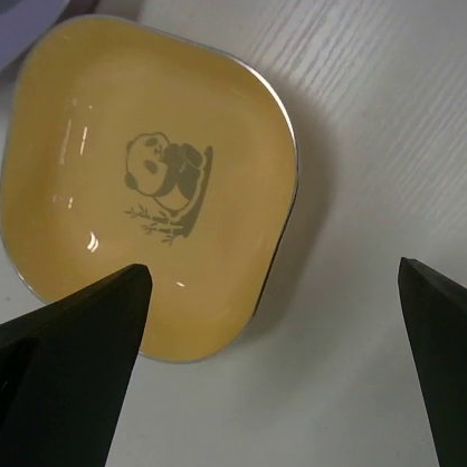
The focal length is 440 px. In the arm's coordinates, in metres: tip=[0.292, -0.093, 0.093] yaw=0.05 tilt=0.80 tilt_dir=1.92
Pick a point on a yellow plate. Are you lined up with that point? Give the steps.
Yellow plate: pixel (75, 167)
Where the gripper would land if lowered straight down: (319, 238)
Offset right in the image ≈ -0.126 m
Offset up in the image ≈ 0.035 m
Image right, in the arm's axes = (cos(yaw), sin(yaw)) = (cos(0.05), sin(0.05)) = (0.999, 0.050)
Image up, in the arm's axes = (-sin(yaw), cos(yaw)) = (-0.050, 0.999)
Move = offset right × image right + offset up × image up = -0.126 × (0.999, 0.050) + 0.035 × (-0.050, 0.999) = (-0.128, 0.029) m
Goal = tip + move = (0.292, -0.093) + (-0.128, 0.029) = (0.164, -0.064) m
Distance to move = √((-0.128)² + 0.029²) = 0.131 m
Lined up (within 0.02 m)? 0.131 ≥ 0.02, so no
